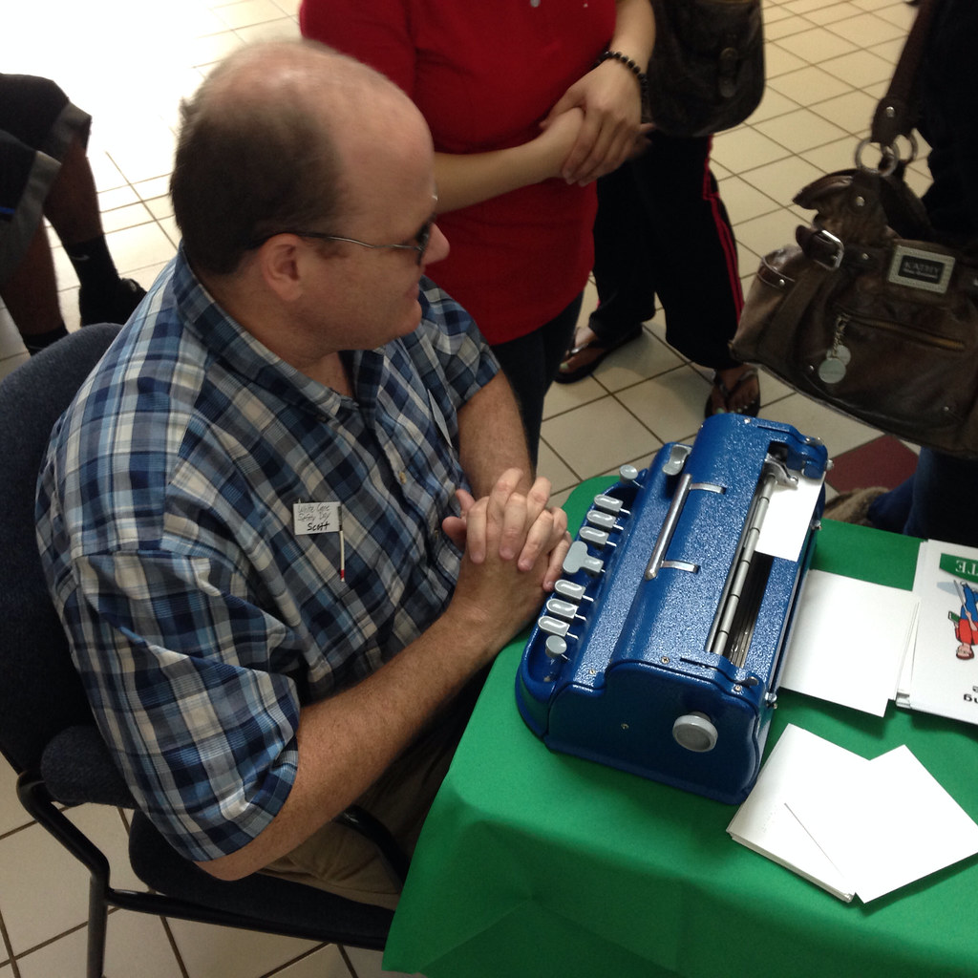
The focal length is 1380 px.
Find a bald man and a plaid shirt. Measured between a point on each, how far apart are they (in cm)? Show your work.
Bald man: pixel (296, 489), depth ≈ 120.5 cm
Plaid shirt: pixel (233, 545), depth ≈ 114.2 cm
Difference in the image plane ≈ 6.4 cm
Depth difference = 120.5 - 114.2 = 6.3 cm
Total distance = sqrt(difference in the image plane^2 + depth difference^2) = sqrt(6.4^2 + 6.3^2) = 9.0 cm
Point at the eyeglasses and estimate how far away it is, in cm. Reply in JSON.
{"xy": [404, 246], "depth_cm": 118.2}
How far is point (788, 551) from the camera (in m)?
1.17
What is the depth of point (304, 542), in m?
1.20
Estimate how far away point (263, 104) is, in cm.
109.2
